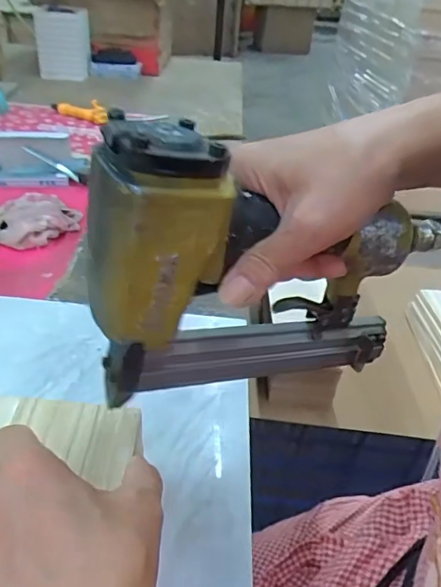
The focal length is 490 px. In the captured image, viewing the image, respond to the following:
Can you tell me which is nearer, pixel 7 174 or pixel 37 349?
pixel 37 349

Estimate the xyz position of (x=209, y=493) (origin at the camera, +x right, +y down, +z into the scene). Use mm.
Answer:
(-8, 140, 342)

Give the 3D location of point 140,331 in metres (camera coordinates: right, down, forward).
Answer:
(-0.040, 0.019, 0.245)

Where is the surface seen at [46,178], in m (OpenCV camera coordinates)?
(-0.264, -0.174, 0.738)

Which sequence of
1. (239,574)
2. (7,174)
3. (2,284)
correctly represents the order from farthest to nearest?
(7,174) → (2,284) → (239,574)

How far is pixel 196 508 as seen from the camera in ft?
1.082

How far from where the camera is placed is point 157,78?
4.320 feet

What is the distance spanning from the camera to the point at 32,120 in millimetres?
978

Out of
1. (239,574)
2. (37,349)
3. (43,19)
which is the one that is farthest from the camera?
(43,19)

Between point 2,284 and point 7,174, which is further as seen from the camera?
point 7,174

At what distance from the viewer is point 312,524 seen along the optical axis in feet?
1.321

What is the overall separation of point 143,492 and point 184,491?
0.359 ft

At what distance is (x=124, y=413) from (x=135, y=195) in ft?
0.531

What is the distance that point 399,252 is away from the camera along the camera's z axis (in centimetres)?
30.2

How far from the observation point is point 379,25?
91.06 inches

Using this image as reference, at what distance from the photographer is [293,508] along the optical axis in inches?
35.64

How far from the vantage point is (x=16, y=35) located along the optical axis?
205.1 cm

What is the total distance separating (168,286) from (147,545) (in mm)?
116

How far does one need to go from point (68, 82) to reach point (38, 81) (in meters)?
0.071

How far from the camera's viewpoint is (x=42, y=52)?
3.844 ft

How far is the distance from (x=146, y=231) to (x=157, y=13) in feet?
3.981

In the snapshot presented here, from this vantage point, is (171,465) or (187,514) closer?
(187,514)

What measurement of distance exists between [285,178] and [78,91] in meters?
1.156
